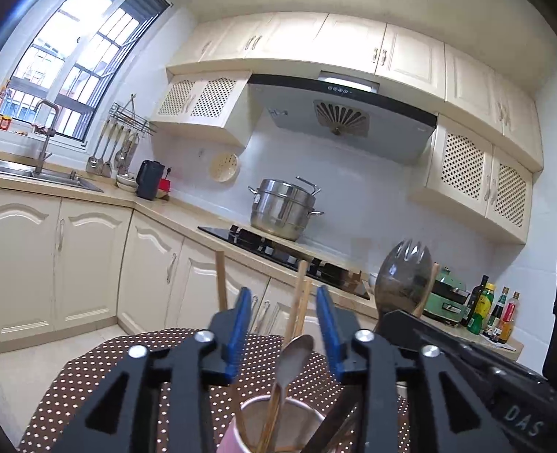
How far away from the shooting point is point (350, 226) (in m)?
1.257

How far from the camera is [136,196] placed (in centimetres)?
113.2

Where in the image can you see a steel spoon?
(293,358)

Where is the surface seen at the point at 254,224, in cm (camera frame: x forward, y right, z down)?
(103.8, -11.2, -1.0)

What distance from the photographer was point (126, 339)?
25.5cm

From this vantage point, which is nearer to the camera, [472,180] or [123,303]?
[472,180]

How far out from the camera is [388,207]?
1.197m

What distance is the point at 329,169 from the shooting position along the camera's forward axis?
51.77 inches

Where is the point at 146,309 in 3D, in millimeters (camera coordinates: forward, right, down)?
(941, -666, 406)

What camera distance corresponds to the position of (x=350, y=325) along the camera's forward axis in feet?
0.282

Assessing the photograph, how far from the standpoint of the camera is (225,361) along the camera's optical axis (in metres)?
0.068

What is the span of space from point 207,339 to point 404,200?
4.419 ft

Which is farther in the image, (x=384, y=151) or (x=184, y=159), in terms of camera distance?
(x=184, y=159)

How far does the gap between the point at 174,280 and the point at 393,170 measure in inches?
51.47

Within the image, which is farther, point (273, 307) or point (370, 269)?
point (370, 269)

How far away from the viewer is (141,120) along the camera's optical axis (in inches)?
51.75

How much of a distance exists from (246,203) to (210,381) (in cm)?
141.9

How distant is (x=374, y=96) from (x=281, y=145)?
743 millimetres
